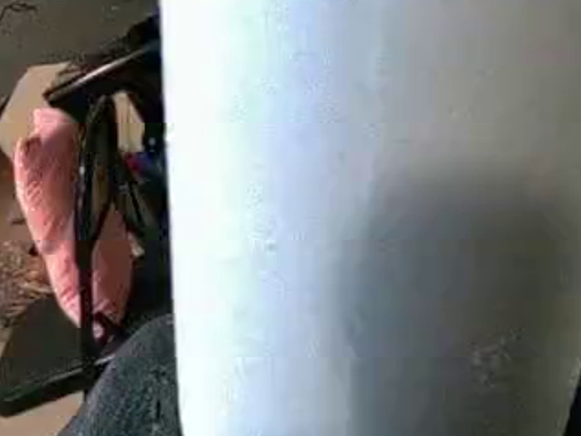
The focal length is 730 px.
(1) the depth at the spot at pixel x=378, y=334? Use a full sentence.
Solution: The distance between the lens and the spot at pixel x=378, y=334 is 2.2 inches.
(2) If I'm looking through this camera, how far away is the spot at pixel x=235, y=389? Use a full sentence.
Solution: The spot at pixel x=235, y=389 sits 2.5 inches from the camera.
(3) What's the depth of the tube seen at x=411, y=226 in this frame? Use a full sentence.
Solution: The depth of the tube seen at x=411, y=226 is 2.1 inches.
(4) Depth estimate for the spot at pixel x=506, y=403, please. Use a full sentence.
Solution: From the viewpoint of this photo, the spot at pixel x=506, y=403 is 2.4 inches away.
